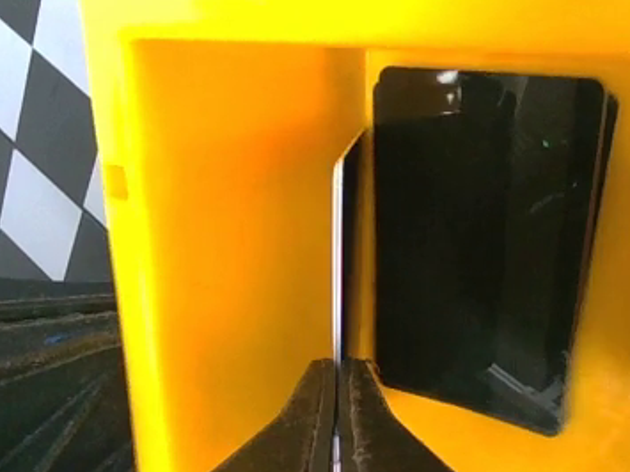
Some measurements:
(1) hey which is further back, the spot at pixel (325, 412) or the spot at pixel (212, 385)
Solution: the spot at pixel (212, 385)
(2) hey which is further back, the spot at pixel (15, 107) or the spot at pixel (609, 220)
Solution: the spot at pixel (15, 107)
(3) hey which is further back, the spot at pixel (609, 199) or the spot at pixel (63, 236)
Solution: the spot at pixel (63, 236)
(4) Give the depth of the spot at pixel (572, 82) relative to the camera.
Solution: 144 mm
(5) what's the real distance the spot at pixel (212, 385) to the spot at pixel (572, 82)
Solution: 98 mm
